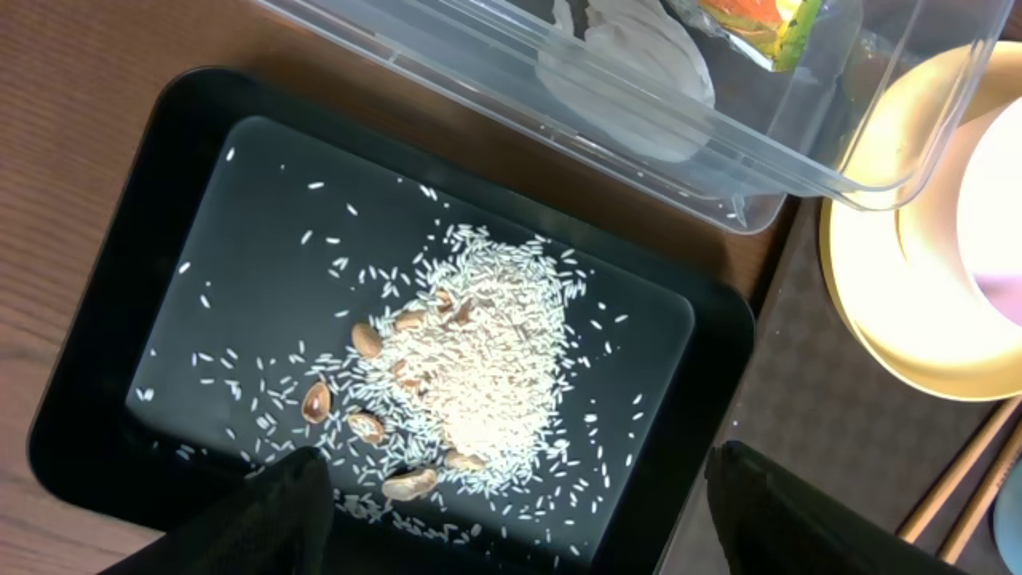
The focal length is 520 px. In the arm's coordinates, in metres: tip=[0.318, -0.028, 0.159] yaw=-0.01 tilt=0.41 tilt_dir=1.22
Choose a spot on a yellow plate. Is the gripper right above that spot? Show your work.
Yellow plate: pixel (942, 356)
Spot straight below the gripper: (464, 334)
Error right in the image ≈ 0.269 m
Error up in the image ≈ -0.014 m
Image right, in the arm's axes = (cos(yaw), sin(yaw)) = (cos(-0.01), sin(-0.01)) = (1.000, -0.010)
Image up, in the arm's axes = (-sin(yaw), cos(yaw)) = (0.010, 1.000)
Move = error right · image right + error up · image up = 0.269 · (1.000, -0.010) + (-0.014) · (0.010, 1.000) = (0.269, -0.017) m
Goal = tip + move = (0.318, -0.028) + (0.269, -0.017) = (0.587, -0.045) m
Length of the move = √(0.269² + (-0.017)²) = 0.270 m
Lined up (within 0.02 m)? 0.270 ≥ 0.02, so no
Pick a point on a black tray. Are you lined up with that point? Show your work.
Black tray: pixel (221, 112)
Spot straight below the gripper: (464, 334)
Error right in the image ≈ -0.109 m
Error up in the image ≈ 0.101 m
Image right, in the arm's axes = (cos(yaw), sin(yaw)) = (cos(-0.01), sin(-0.01)) = (1.000, -0.010)
Image up, in the arm's axes = (-sin(yaw), cos(yaw)) = (0.010, 1.000)
Move = error right · image right + error up · image up = -0.109 · (1.000, -0.010) + 0.101 · (0.010, 1.000) = (-0.108, 0.102) m
Goal = tip + move = (0.318, -0.028) + (-0.108, 0.102) = (0.210, 0.074) m
Length of the move = √((-0.108)² + 0.102²) = 0.149 m
Lined up (within 0.02 m)? 0.149 ≥ 0.02, so no
